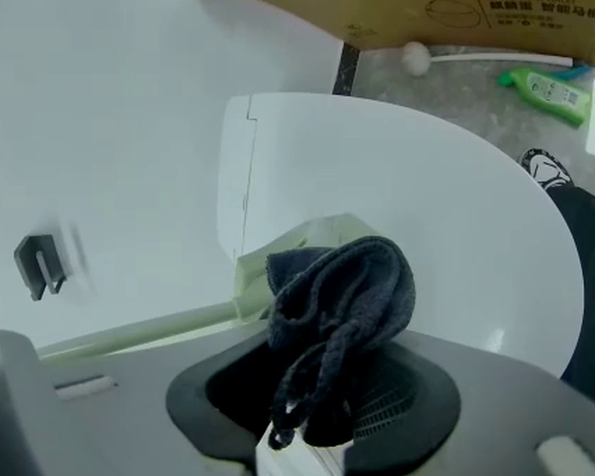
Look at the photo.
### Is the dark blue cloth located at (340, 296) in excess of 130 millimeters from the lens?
no

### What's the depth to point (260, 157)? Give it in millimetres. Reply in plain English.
Relative to the camera, point (260, 157) sits at a depth of 361 millimeters.

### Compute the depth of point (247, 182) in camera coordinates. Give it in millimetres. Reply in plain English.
In camera coordinates, point (247, 182) has a depth of 415 millimeters.

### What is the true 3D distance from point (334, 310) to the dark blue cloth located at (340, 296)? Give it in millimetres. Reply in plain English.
Point (334, 310) and the dark blue cloth located at (340, 296) are 7 millimeters apart.

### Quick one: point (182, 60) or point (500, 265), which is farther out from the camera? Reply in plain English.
Comparing how far point (500, 265) and point (182, 60) are from the camera, the farther is point (182, 60).

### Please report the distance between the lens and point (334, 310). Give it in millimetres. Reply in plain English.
From the viewpoint of this photo, point (334, 310) is 86 millimeters away.

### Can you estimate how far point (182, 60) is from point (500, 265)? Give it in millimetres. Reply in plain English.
A straight line from point (500, 265) to point (182, 60) would be 743 millimeters long.

